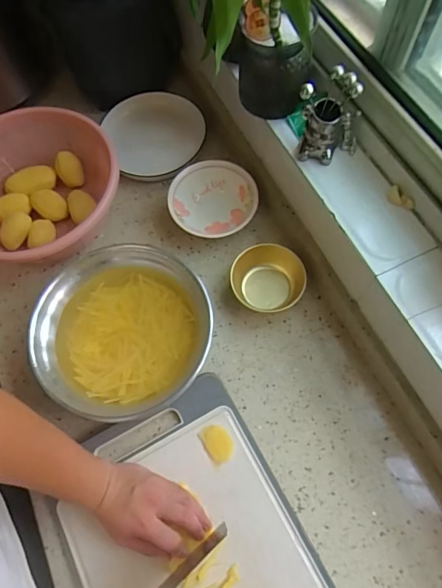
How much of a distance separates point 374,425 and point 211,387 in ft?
0.789

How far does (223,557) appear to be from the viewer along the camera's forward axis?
525 mm

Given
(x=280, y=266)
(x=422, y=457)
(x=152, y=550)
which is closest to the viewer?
(x=152, y=550)

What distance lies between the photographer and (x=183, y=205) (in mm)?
716

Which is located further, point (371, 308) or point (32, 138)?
point (32, 138)

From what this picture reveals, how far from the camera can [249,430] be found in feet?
1.954

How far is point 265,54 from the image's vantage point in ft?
1.716

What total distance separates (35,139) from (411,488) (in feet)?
2.655

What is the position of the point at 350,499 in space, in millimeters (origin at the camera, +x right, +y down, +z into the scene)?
(175, 279, 552)

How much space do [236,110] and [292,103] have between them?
0.433 feet

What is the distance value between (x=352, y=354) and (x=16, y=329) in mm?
541

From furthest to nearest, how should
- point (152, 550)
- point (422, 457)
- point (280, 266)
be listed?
point (280, 266) > point (422, 457) > point (152, 550)

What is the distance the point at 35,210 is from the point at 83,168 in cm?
11.7

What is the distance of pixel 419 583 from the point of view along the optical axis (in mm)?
511

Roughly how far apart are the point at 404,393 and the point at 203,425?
0.283 m

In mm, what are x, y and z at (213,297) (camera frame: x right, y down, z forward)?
(-13, 7, 676)

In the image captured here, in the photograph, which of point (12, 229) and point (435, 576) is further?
point (12, 229)

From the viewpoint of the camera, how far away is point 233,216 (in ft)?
2.377

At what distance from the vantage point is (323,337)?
64.4 cm

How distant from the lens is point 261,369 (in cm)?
62.8

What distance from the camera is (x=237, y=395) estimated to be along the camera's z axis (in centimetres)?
61.4

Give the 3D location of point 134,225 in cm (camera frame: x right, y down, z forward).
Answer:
(-15.6, -12.4, 73.4)

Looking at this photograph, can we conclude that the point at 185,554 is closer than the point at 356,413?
Yes
